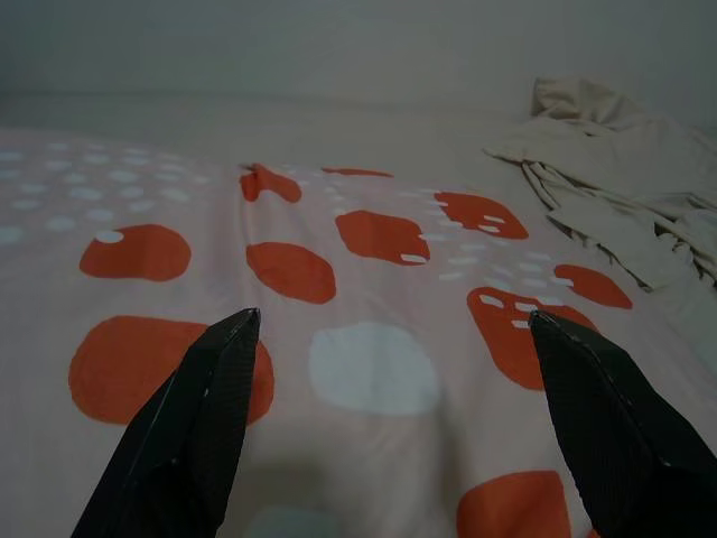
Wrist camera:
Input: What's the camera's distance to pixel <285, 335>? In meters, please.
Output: 0.207 m
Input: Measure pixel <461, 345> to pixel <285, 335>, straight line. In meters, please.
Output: 0.089 m
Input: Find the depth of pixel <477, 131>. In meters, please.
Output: 0.877 m
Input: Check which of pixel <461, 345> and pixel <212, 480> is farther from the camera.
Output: pixel <461, 345>
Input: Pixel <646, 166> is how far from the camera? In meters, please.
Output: 0.813 m
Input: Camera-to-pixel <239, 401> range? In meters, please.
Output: 0.094 m
